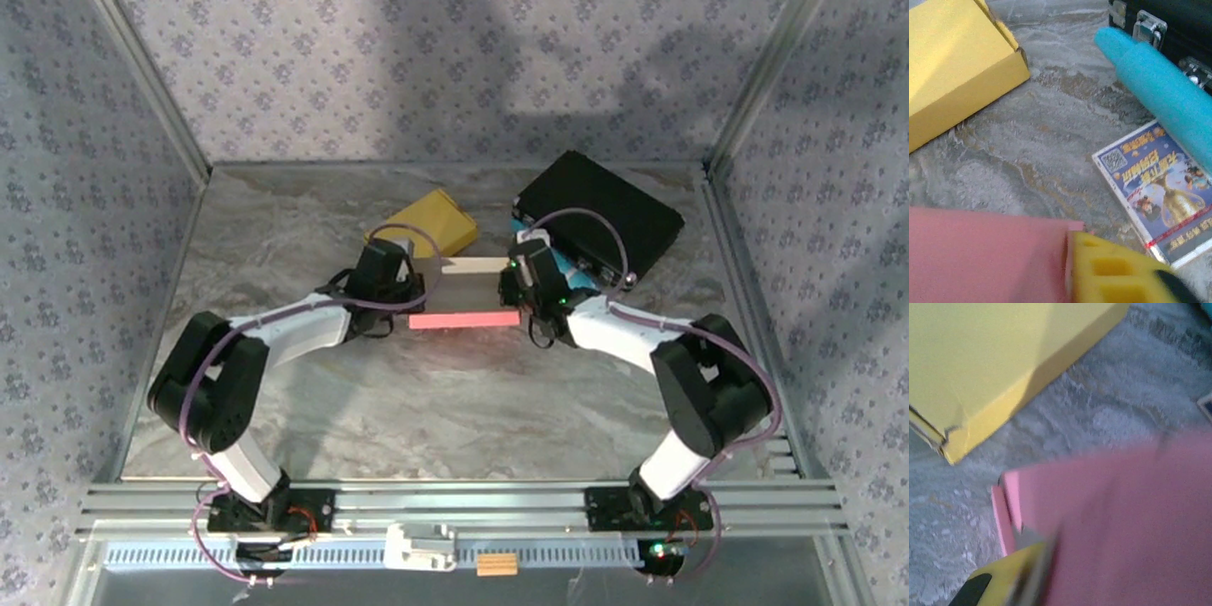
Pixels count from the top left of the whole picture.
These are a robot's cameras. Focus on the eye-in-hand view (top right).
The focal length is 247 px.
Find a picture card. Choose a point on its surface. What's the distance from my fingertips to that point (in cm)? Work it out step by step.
Where the fingertips would meet: pixel (1061, 245), depth ≈ 9.3 cm
Picture card: pixel (1172, 189), depth ≈ 16.0 cm
Forward = object depth − fingertip depth = 16.0 − 9.3 = 6.7 cm
Right of the fingertips ≈ 7.3 cm
Down from the fingertips ≈ -1.1 cm
Distance = √(forward² + right² + down²) = √(6.7² + 7.3² + (-1.1)²) = 10.0 cm
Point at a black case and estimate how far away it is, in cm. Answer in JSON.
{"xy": [1209, 31], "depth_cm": 15.4}
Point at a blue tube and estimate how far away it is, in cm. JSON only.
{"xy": [1178, 100], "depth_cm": 15.8}
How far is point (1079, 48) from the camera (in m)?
0.247
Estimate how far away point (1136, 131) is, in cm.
18.2
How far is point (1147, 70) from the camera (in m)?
0.167
